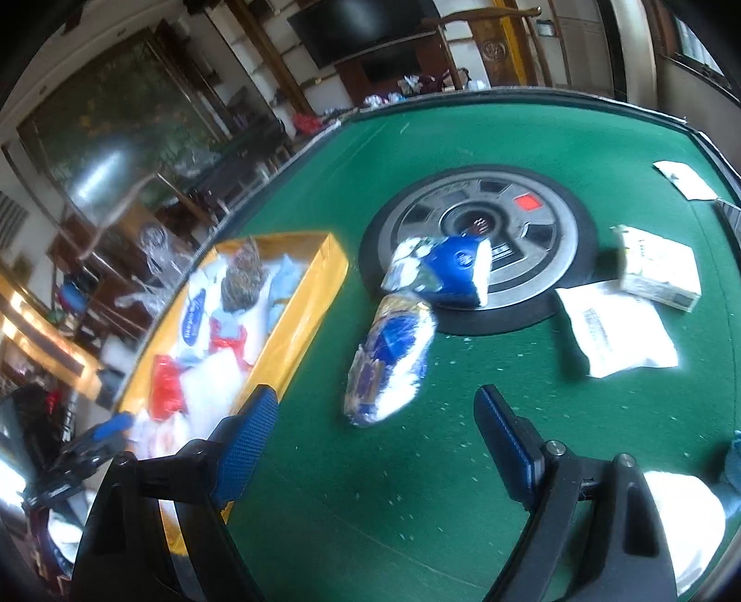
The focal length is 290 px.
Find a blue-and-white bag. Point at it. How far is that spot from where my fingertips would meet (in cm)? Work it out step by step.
Where the fingertips would meet: pixel (375, 392), depth ≈ 12.9 cm
Blue-and-white bag: pixel (388, 366), depth ≈ 16.2 cm
Forward = object depth − fingertip depth = 16.2 − 12.9 = 3.3 cm
Right of the fingertips ≈ 0.8 cm
Down from the fingertips ≈ -0.6 cm
Straight-line distance = √(forward² + right² + down²) = √(3.3² + 0.8² + (-0.6)²) = 3.4 cm
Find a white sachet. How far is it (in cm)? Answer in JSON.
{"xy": [615, 329], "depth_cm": 13.3}
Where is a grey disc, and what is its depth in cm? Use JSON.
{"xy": [546, 222], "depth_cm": 21.0}
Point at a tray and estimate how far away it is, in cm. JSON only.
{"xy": [301, 319], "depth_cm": 22.2}
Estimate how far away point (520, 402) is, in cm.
14.7
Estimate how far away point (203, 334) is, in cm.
27.1
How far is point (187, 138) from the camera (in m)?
2.231
